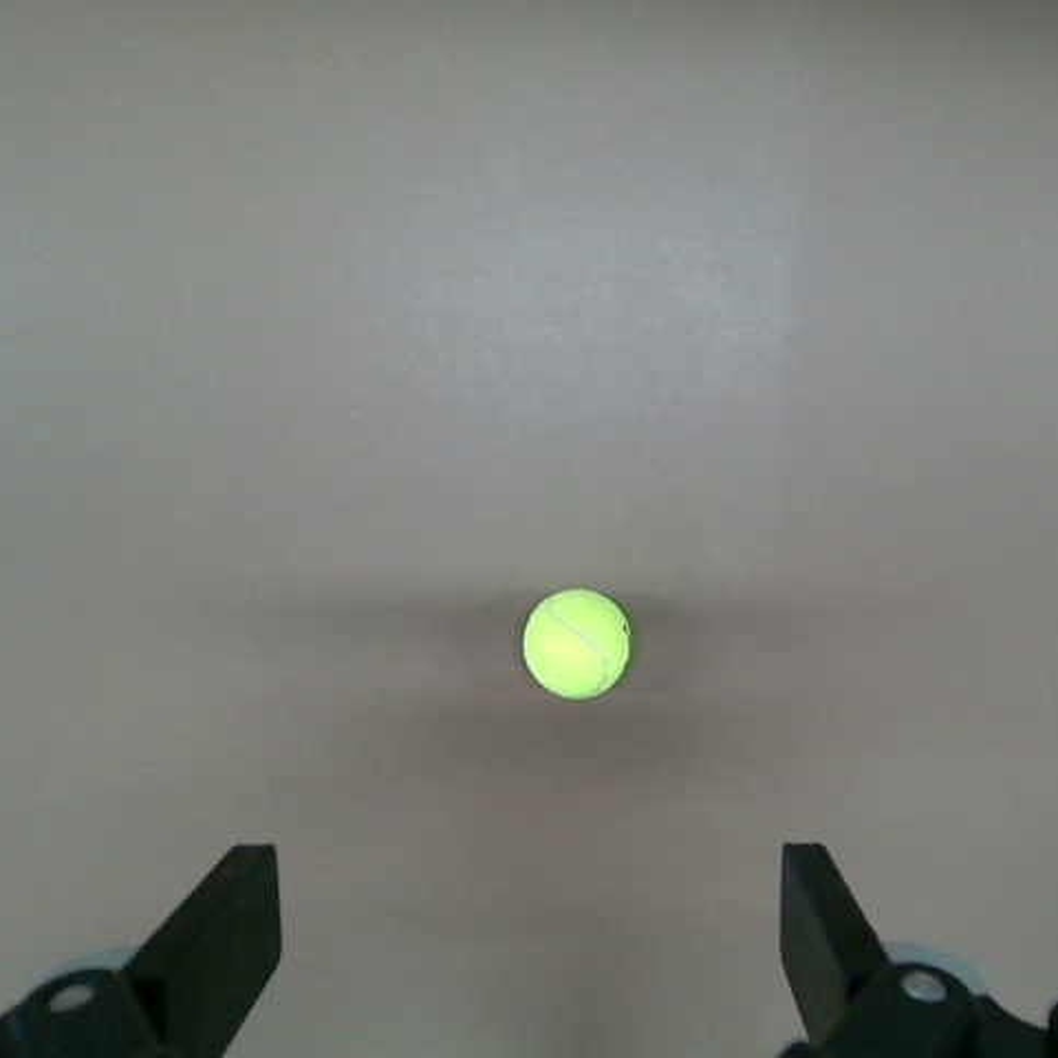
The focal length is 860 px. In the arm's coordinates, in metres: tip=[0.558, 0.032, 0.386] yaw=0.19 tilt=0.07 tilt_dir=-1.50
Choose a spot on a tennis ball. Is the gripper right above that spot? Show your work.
Tennis ball: at (580, 646)
Where the gripper would land: (576, 538)
Gap right in the picture ≈ 0.003 m
Gap up in the picture ≈ -0.043 m
Picture right, in the arm's axes = (cos(yaw), sin(yaw)) = (cos(0.19), sin(0.19)) = (0.982, 0.189)
Picture up, in the arm's axes = (-sin(yaw), cos(yaw)) = (-0.189, 0.982)
Move = gap right · picture right + gap up · picture up = 0.003 · (0.982, 0.189) + (-0.043) · (-0.189, 0.982) = (0.011, -0.042) m
New position = tip + move = (0.558, 0.032) + (0.011, -0.042) = (0.569, -0.010) m
Distance to move = √(0.011² + (-0.042)²) = 0.043 m
Lined up (within 0.02 m)? 0.043 ≥ 0.02, so no
